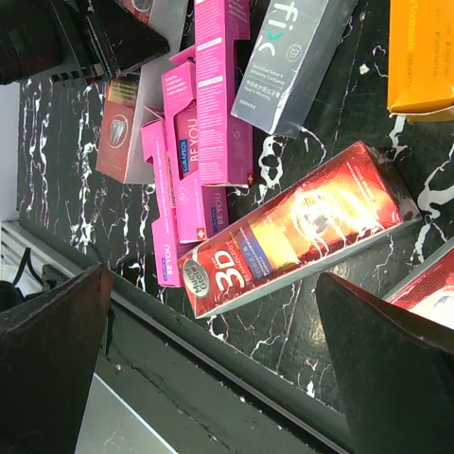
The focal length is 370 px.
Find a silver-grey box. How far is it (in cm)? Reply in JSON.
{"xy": [301, 32], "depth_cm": 24.6}
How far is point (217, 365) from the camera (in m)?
0.388
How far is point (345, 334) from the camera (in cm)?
11.4
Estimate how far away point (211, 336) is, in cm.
38.6
